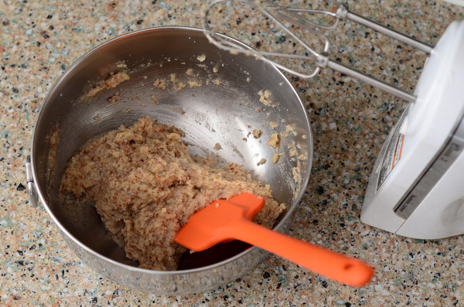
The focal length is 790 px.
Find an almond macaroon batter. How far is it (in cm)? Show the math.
Position in the image: (153, 188)
Edges: (63, 174), (283, 208)
Size in pixels = √((283 − 63)² + (208 − 174)²) = 223 px
Real size ≈ 19.2 cm
Distance = focal length × real size / size in pixels = 790 × 19.2 / 223 = 68.0 cm
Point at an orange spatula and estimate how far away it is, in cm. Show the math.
Position in the image: (267, 240)
Edges: (192, 215), (372, 275)
Size in pixels = √((372 − 192)² + (275 − 215)²) = 190 px
Real size ≈ 14.8 cm
Distance = focal length × real size / size in pixels = 790 × 14.8 / 190 = 61.5 cm
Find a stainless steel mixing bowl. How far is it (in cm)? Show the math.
Position in the image: (182, 110)
Edges: (27, 173), (303, 108)
Size in pixels = √((303 − 27)² + (173 − 108)²) = 284 px
Real size ≈ 25.4 cm
Distance = focal length × real size / size in pixels = 790 × 25.4 / 284 = 70.7 cm
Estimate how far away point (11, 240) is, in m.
0.689
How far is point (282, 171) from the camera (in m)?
0.709
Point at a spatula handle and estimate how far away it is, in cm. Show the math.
Position in the image: (306, 254)
Edges: (237, 228), (370, 279)
Size in pixels = √((370 − 237)² + (279 − 228)²) = 142 px
Real size ≈ 10.3 cm
Distance = focal length × real size / size in pixels = 790 × 10.3 / 142 = 57.3 cm
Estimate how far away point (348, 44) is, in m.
0.779
